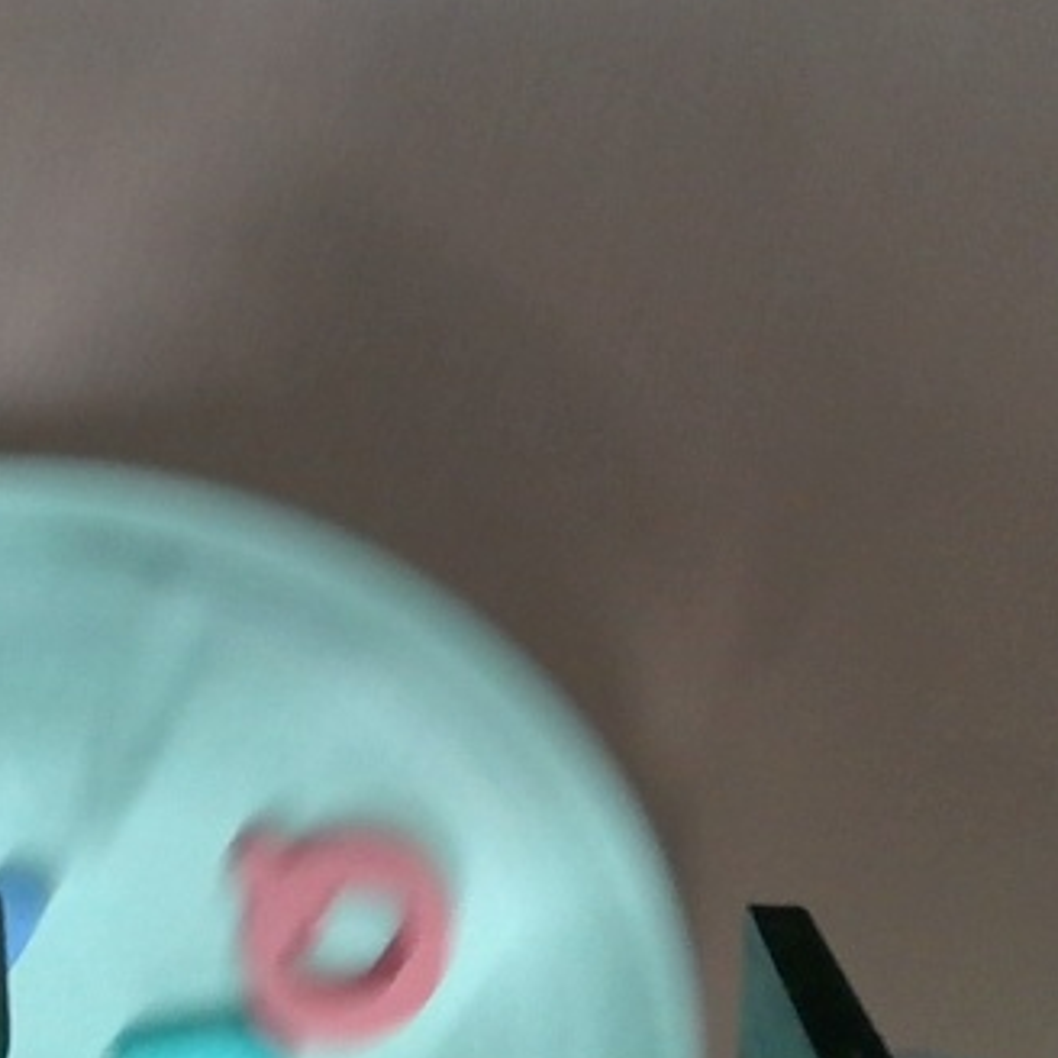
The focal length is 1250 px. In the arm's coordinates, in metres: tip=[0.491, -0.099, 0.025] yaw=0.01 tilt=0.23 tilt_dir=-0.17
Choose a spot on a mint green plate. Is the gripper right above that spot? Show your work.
Mint green plate: at (66, 672)
Going straight down, the gripper lands at: (355, 894)
Error right in the picture ≈ -0.040 m
Error up in the picture ≈ 0.037 m
Picture right, in the arm's axes = (cos(yaw), sin(yaw)) = (cos(0.01), sin(0.01)) = (1.000, 0.010)
Picture up, in the arm's axes = (-sin(yaw), cos(yaw)) = (-0.010, 1.000)
Move = error right × picture right + error up × picture up = -0.040 × (1.000, 0.010) + 0.037 × (-0.010, 1.000) = (-0.040, 0.037) m
New position = tip + move = (0.491, -0.099) + (-0.040, 0.037) = (0.451, -0.062) m
Length of the move = √((-0.040)² + 0.037²) = 0.054 m
Lined up (within 0.02 m)? 0.054 ≥ 0.02, so no
